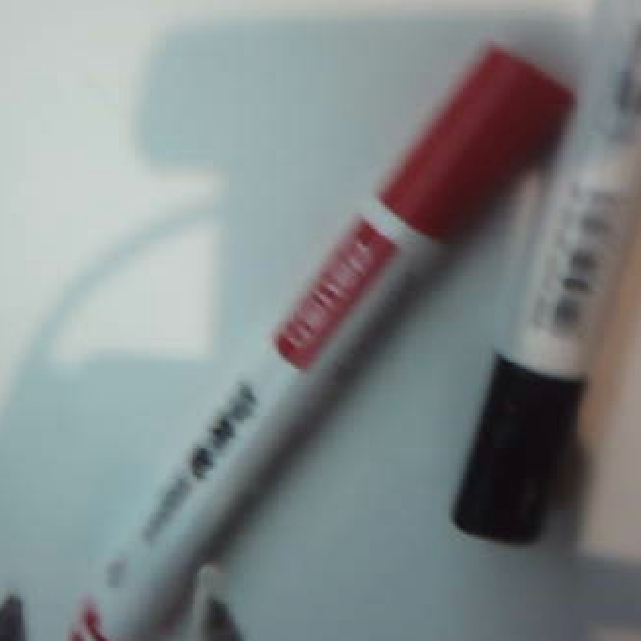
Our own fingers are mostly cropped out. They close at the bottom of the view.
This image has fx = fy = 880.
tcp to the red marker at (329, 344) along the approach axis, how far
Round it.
About 0.07 metres
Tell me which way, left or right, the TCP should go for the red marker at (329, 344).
Right
